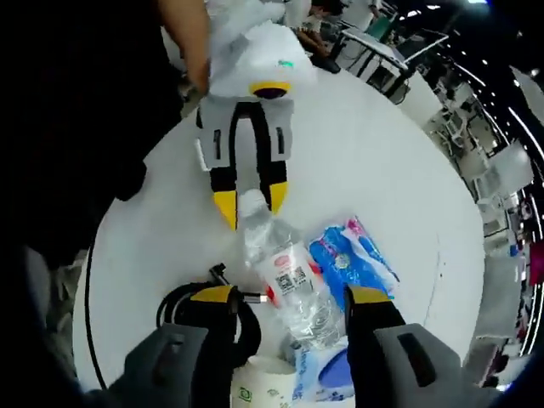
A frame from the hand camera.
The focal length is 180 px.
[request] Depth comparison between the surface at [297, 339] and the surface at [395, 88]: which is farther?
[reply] surface at [395, 88]
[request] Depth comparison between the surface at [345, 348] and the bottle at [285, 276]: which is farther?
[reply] surface at [345, 348]
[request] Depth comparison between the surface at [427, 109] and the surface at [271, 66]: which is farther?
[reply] surface at [427, 109]
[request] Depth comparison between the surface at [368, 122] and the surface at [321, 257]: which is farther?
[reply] surface at [368, 122]
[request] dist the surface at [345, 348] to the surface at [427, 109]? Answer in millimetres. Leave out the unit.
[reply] 2234
